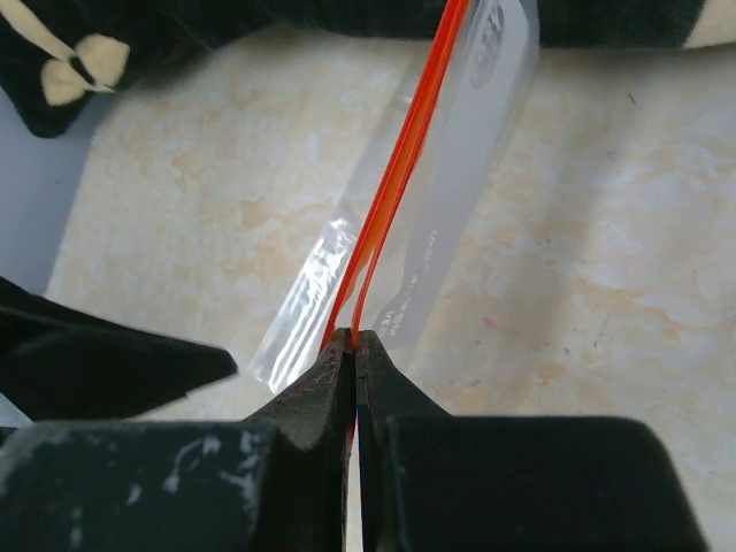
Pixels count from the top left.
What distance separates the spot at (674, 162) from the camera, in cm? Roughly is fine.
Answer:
22 cm.
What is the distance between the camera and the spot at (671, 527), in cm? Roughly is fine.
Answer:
Its depth is about 3 cm.
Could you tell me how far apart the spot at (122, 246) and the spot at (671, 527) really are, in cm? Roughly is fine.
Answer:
Close to 54 cm.
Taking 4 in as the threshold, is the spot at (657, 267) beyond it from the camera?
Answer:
Yes
